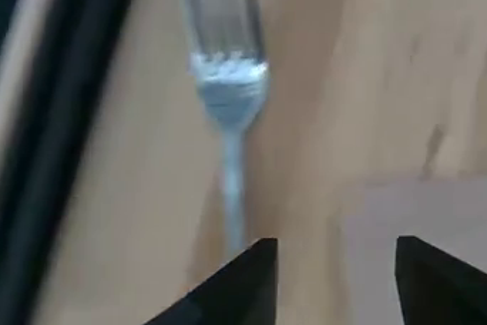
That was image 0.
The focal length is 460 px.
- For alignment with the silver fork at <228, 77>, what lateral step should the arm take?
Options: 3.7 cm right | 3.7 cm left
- 3.7 cm left
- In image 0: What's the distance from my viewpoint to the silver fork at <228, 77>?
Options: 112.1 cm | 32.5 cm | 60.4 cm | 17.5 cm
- 17.5 cm
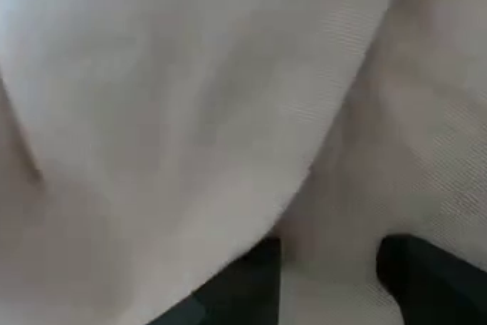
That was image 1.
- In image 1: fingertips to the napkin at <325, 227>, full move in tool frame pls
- 0.4 cm left, 0.9 cm up, 0.2 cm back
